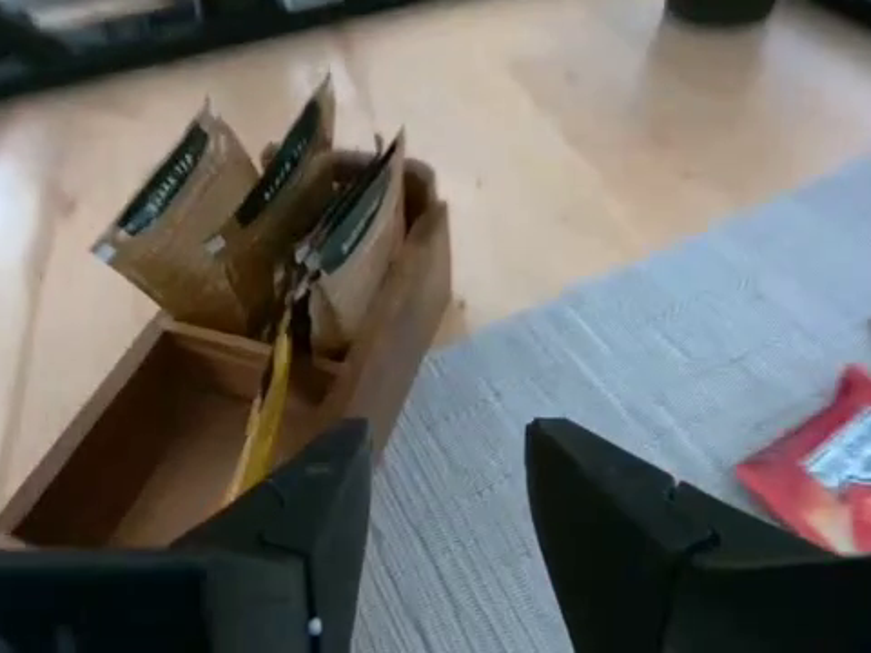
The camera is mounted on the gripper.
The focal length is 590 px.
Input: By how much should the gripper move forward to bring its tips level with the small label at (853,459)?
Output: 5.6 cm in the pointing direction.
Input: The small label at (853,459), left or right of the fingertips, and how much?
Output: Best guess: 12.9 cm to the right.
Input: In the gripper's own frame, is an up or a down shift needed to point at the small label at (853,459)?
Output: It's down in the gripper's frame.
